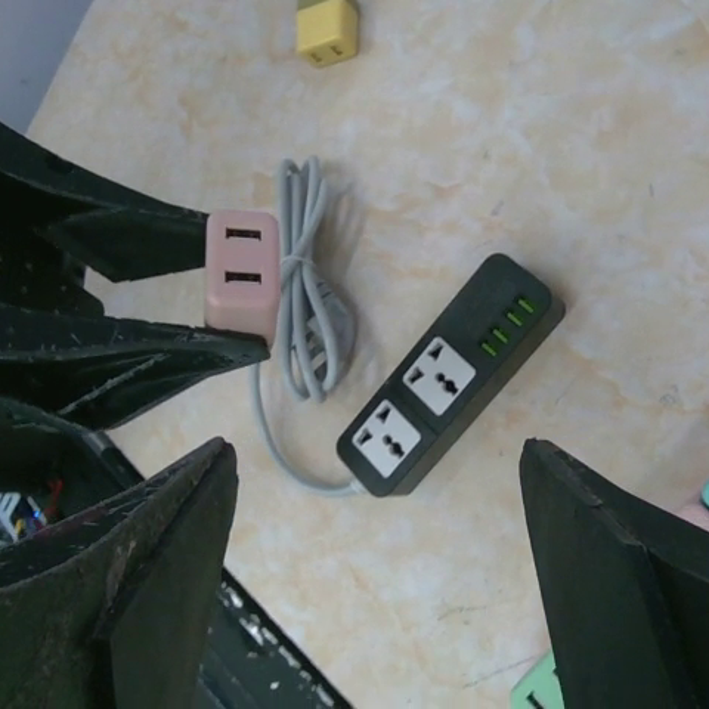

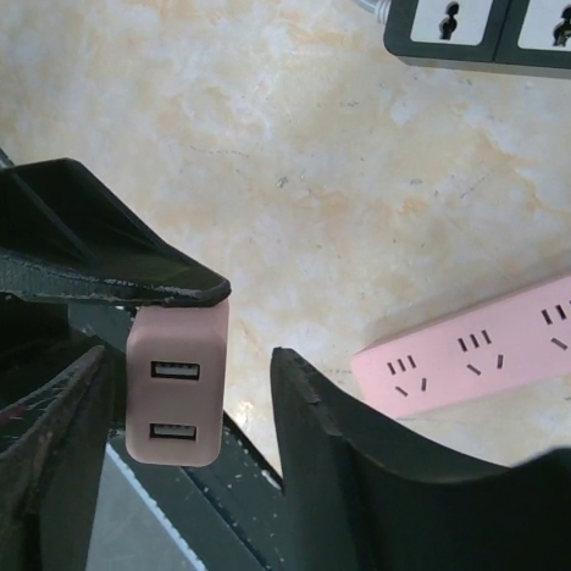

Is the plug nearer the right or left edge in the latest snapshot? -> left
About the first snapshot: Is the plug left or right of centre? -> left
